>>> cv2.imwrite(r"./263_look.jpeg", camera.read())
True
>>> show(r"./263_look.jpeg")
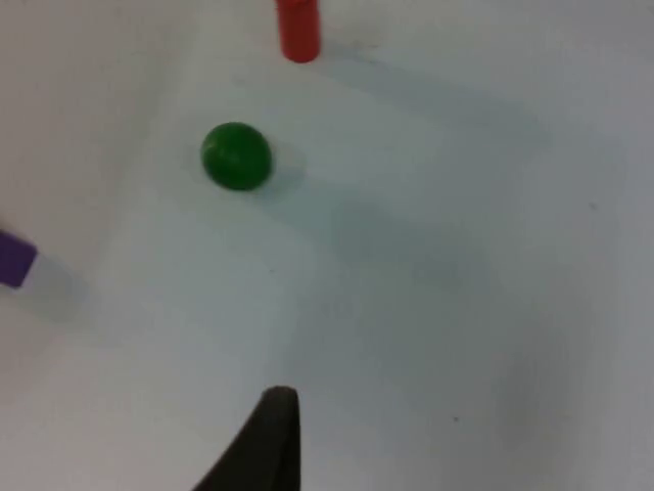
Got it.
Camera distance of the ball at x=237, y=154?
0.384 m
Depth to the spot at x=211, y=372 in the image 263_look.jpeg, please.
0.372 m
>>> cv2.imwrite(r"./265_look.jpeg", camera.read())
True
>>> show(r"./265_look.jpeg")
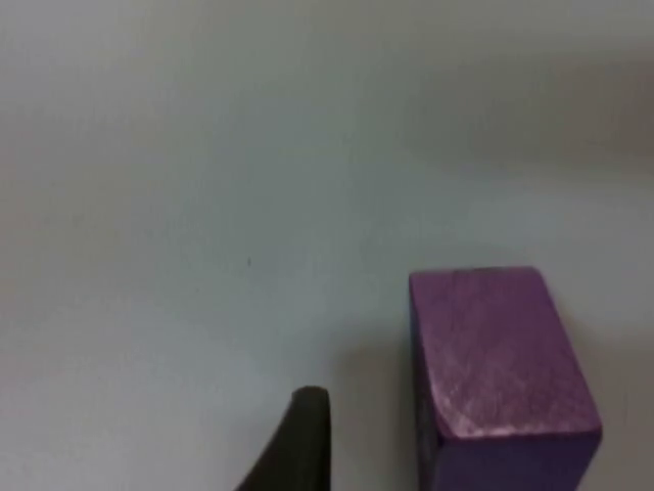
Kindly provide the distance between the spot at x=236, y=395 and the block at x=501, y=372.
0.058 m
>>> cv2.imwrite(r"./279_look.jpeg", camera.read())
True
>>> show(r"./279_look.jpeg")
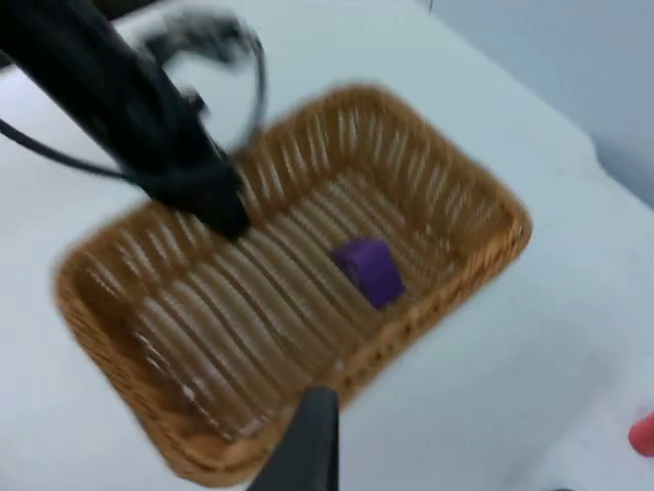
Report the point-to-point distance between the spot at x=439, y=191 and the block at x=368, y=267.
0.097 m
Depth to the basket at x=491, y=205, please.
0.519 m
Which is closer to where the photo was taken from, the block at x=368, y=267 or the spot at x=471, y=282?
the spot at x=471, y=282
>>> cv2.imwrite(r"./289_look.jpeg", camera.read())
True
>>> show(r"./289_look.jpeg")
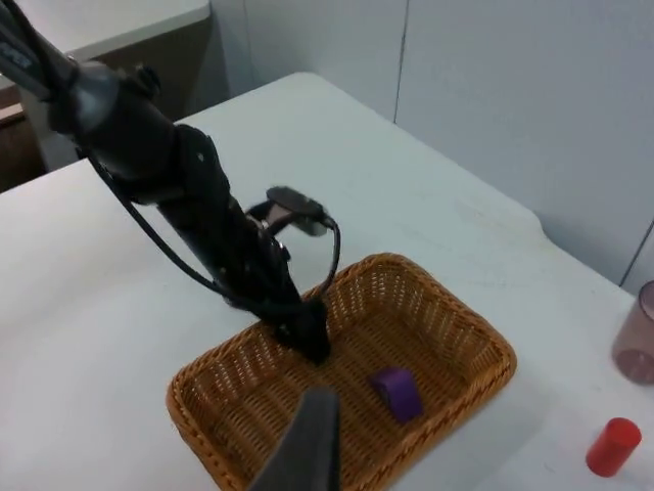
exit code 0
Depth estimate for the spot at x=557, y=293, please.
0.744 m
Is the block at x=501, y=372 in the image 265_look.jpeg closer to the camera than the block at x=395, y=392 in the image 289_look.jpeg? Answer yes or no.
yes
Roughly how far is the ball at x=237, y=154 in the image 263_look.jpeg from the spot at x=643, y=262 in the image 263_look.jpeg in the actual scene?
0.267 m
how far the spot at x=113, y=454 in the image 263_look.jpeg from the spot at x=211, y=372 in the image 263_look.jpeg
0.069 m
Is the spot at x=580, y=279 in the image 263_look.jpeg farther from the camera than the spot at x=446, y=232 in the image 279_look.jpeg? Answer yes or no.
no
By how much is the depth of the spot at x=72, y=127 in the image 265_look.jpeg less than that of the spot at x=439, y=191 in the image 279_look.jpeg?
0.432 m
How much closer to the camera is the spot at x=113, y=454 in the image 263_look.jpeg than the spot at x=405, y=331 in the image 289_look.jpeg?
0.331 m
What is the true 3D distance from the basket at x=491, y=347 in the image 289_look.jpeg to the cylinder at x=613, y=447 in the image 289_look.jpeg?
0.134 m
